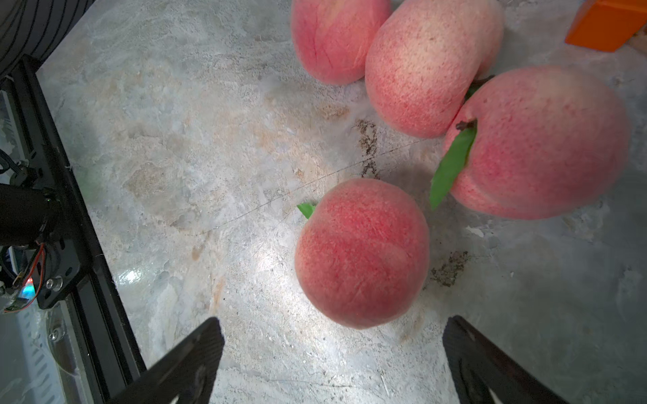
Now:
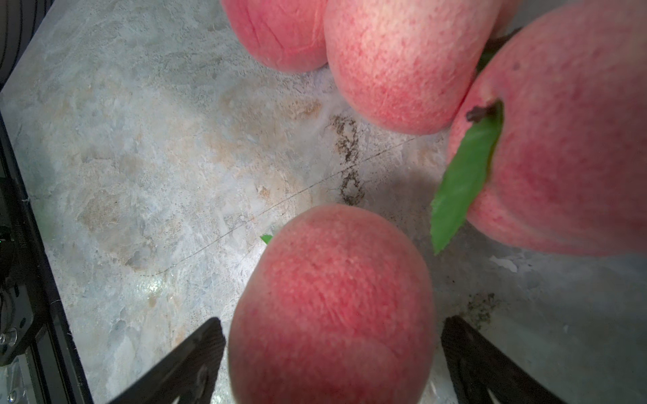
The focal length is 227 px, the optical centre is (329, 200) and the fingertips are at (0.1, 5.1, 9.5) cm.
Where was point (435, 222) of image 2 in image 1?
[432, 192]
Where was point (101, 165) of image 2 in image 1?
[148, 142]
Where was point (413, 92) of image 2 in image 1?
[424, 108]
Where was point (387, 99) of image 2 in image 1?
[406, 111]
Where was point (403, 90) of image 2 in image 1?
[418, 107]
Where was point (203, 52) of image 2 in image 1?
[249, 57]
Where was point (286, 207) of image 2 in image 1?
[317, 186]
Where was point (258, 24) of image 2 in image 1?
[319, 50]
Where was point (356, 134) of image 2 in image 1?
[375, 135]
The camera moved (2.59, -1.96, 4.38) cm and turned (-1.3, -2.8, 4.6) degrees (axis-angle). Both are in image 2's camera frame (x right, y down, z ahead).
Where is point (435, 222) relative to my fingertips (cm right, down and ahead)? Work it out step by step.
Match in image 1: (432, 192)
Lens distortion: small
Without the rotation = (432, 192) rotated by (1.3, 2.8, -4.6) degrees = (445, 178)
Parallax in y = 178 - 222 = -44 px
Pixels from centre = 178 - 200 = -22 px
Depth = (focal length * move down - pixels from centre * move ahead) / parallax = (227 * (-1.96) - (-22) * 4.38) / (-44) = (-444.92 - (-96.36)) / (-44) = -348.56 / (-44) = 7.9 cm
Right of the camera = (x - centre x) * depth / focal length = (435 - 329) * 7.9 / 227 = 3.7 cm
Down from the camera = (y - centre y) * depth / focal length = (222 - 200) * 7.9 / 227 = 0.8 cm
From the fingertips = (right, down, depth) - fingertips = (3.7, 0.8, 7.9) - (0.1, 5.1, 9.5) = (3.6, -4.3, -1.6) cm
Would the fingertips close on that exact spot? no
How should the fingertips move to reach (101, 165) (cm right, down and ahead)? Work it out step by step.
Match in image 1: (148, 142)
Lens distortion: small
Without the rotation = (148, 142) rotated by (1.3, 2.8, -4.6) degrees = (161, 153)
Parallax in x = 161 - 101 = 60 px
Pixels from centre = 161 - 329 = -168 px
Depth = (focal length * move right - pixels from centre * move ahead) / parallax = (227 * 2.59 - (-168) * 4.38) / 60 = (587.93 - (-735.84)) / 60 = 1323.77 / 60 = 22.1 cm
Right of the camera: about -22.3 cm
Down from the camera: about -3.1 cm
From the fingertips = (right, down, depth) - fingertips = (-22.3, -3.1, 22.1) - (0.1, 5.1, 9.5) = (-22.4, -8.2, 12.6) cm
Would the fingertips close on that exact spot? no
